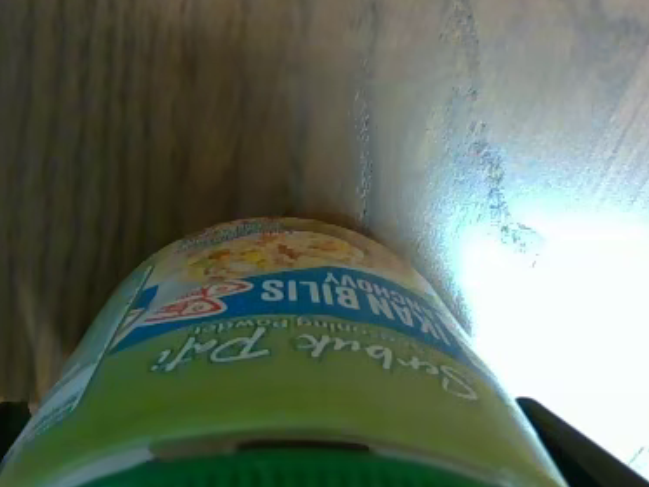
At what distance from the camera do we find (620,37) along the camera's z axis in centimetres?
9.2

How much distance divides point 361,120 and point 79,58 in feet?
0.15

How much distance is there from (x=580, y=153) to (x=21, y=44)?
3.64 inches

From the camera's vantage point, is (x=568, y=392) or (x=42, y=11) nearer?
(x=42, y=11)

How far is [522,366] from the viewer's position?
0.363ft

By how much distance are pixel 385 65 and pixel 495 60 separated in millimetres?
17

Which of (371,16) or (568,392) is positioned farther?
(568,392)

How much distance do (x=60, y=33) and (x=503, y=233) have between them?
0.08 meters

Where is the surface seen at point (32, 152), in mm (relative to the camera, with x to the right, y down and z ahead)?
(-48, -15, 89)

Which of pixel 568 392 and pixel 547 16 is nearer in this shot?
pixel 547 16

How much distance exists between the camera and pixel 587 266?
10.5 centimetres

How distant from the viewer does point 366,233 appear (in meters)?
0.10

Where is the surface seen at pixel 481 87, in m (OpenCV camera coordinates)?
(0.025, -0.025, 0.093)

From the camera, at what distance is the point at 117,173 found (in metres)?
0.09

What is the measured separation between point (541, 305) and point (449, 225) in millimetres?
24

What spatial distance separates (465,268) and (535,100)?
0.100 ft

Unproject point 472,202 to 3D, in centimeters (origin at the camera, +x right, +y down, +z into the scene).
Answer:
(2.5, -0.7, 9.9)

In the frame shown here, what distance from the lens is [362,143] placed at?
94 mm

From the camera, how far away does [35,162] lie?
0.09 metres

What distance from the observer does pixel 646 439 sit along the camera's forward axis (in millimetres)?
119

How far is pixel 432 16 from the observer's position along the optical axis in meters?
0.09
